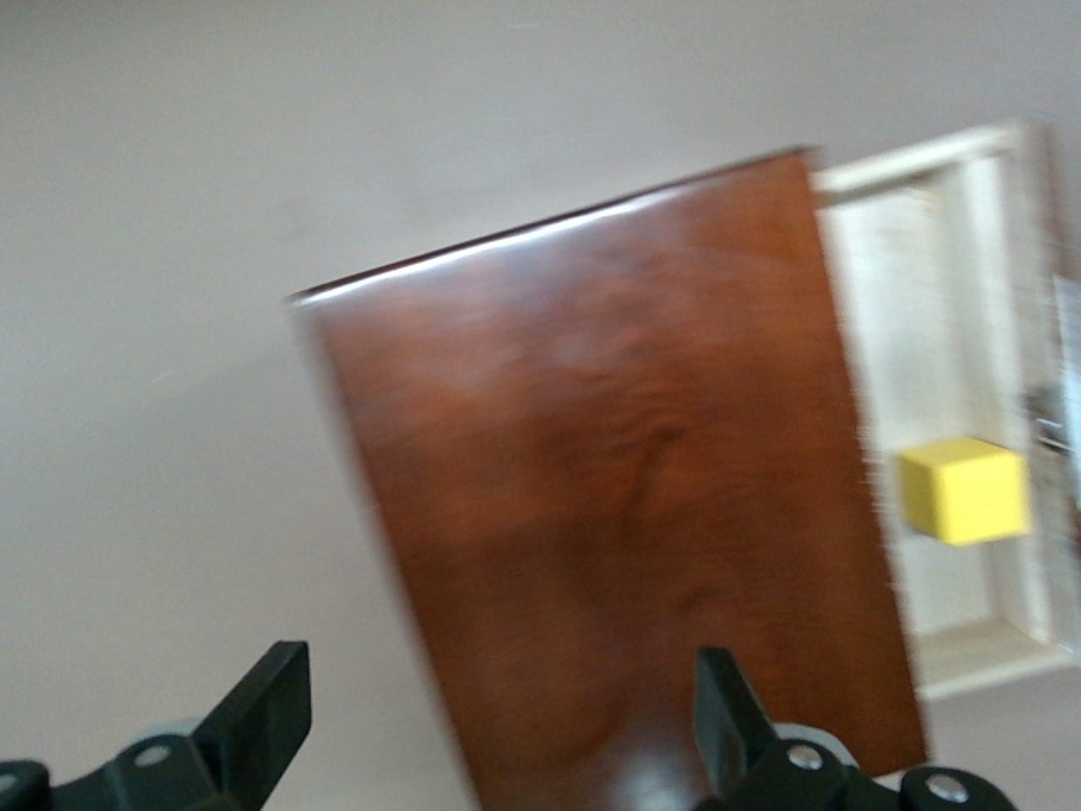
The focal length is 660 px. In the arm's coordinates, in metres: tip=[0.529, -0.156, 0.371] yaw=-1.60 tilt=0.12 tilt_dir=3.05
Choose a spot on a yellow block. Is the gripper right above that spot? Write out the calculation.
Yellow block: pixel (963, 485)
Spot straight below the gripper: (527, 465)
Offset right in the picture: about 0.255 m
Offset up in the picture: about -0.032 m
Picture right, in the arm's axes = (cos(yaw), sin(yaw)) = (cos(-1.60), sin(-1.60)) = (-0.029, -1.000)
Picture up, in the arm's axes = (-sin(yaw), cos(yaw)) = (1.000, -0.029)
Move = offset right * picture right + offset up * picture up = 0.255 * (-0.029, -1.000) + (-0.032) * (1.000, -0.029) = (-0.039, -0.254) m
Target = tip + move = (0.529, -0.156) + (-0.039, -0.254) = (0.490, -0.410) m
Length of the move = sqrt((-0.039)^2 + (-0.254)^2) = 0.257 m
Lined up (within 0.02 m)? 0.257 >= 0.02, so no
